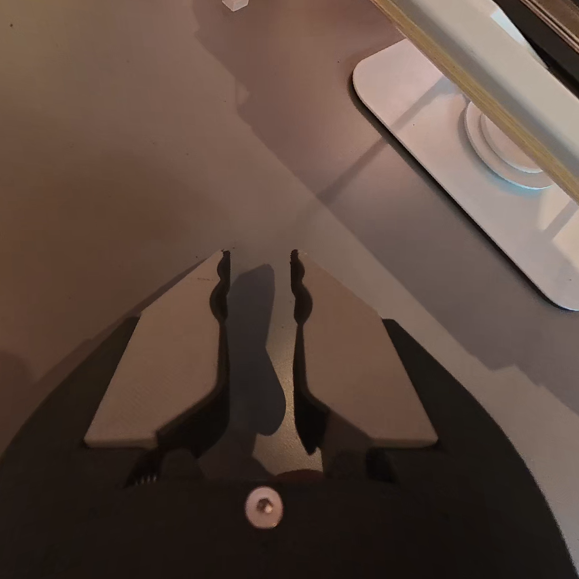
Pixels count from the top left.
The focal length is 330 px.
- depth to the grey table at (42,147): 151mm
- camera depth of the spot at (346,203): 199mm
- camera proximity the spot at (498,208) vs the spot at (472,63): the spot at (472,63)
